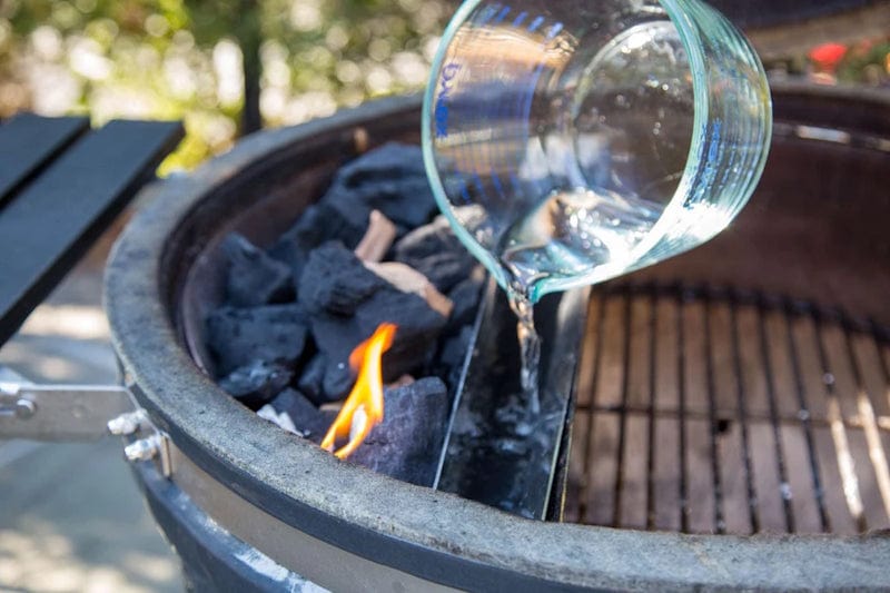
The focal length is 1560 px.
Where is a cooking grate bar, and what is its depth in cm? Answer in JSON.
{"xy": [683, 409], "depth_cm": 114.3}
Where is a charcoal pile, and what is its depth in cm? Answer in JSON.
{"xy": [346, 307], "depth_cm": 94.4}
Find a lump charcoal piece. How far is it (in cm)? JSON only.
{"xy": [365, 325], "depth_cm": 93.5}
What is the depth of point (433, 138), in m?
0.945
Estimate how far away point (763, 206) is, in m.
1.231
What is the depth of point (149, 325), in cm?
86.1
